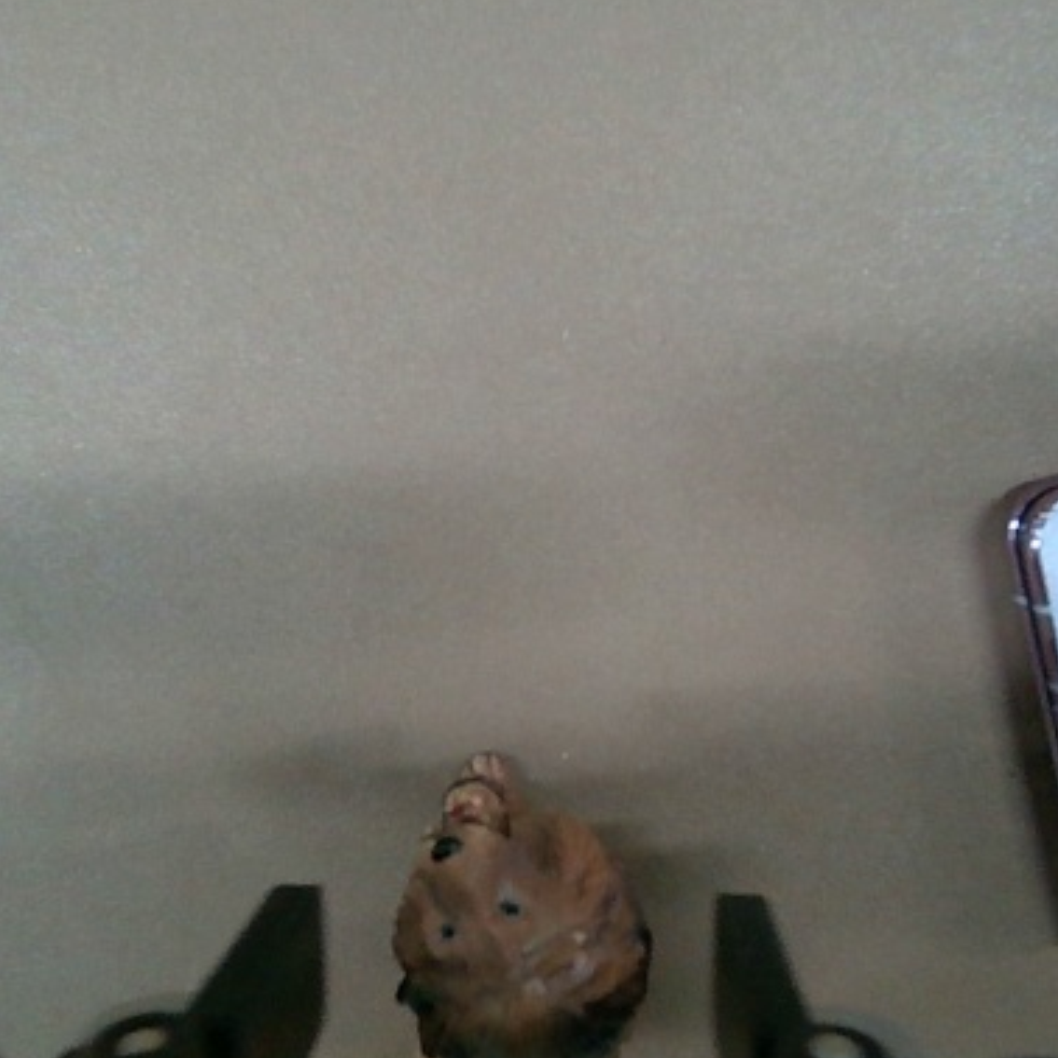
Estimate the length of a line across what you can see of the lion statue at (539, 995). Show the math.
True size ≈ 3.0 cm
Edge pixels: (398, 995), (645, 995)
Size in pixels = 645 − 398 = 247 px
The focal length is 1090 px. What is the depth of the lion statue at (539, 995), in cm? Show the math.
Distance = focal length × true size / size in pixels = 1090 × 3.0 / 247 = 13.2 cm
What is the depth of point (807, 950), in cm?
19.7
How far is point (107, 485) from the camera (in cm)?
18.6
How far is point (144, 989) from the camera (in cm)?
20.2
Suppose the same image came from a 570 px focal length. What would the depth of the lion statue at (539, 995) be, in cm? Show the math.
Distance = focal length × true size / size in pixels = 570 × 3.0 / 247 = 6.9 cm
